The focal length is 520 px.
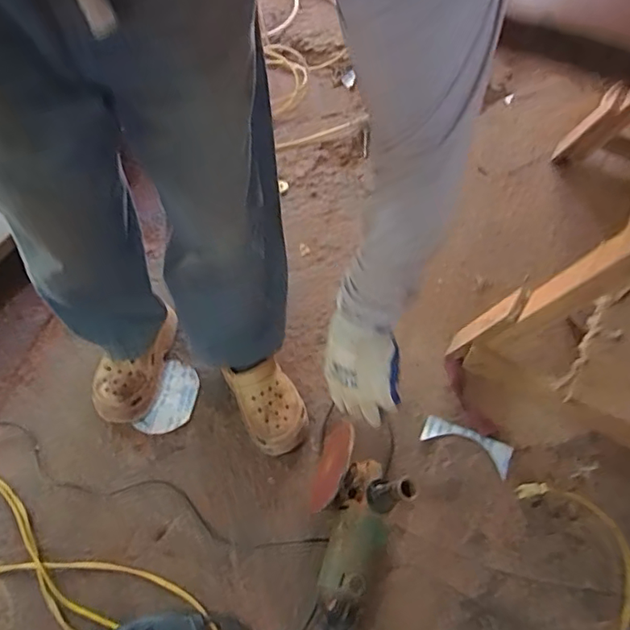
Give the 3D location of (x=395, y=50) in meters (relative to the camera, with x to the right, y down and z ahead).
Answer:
(0.043, -0.140, 0.278)

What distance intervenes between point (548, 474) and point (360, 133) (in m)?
0.936

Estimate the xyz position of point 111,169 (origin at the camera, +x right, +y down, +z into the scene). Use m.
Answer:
(-0.258, -0.184, 0.667)

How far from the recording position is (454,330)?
1.115m

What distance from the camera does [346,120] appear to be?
4.692 ft

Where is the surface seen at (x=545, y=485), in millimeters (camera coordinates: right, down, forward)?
(408, 301, 917)

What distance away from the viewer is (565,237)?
1201mm

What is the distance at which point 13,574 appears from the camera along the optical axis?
883 mm

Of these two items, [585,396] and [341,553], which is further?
[585,396]

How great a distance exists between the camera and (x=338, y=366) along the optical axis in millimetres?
573

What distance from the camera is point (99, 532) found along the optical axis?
91.3 cm

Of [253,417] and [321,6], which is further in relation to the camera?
[321,6]

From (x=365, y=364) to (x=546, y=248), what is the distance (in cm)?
81.6

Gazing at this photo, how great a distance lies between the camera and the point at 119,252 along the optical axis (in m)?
0.769

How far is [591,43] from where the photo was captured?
43.0cm

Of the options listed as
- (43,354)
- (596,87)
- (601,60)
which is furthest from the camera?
(596,87)

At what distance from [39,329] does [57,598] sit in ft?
1.792

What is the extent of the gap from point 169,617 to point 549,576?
620 millimetres

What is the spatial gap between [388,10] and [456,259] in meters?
0.994

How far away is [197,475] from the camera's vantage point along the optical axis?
0.961m

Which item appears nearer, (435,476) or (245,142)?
(245,142)

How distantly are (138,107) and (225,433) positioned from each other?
0.615 metres

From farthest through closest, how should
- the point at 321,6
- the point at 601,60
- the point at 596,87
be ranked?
1. the point at 321,6
2. the point at 596,87
3. the point at 601,60
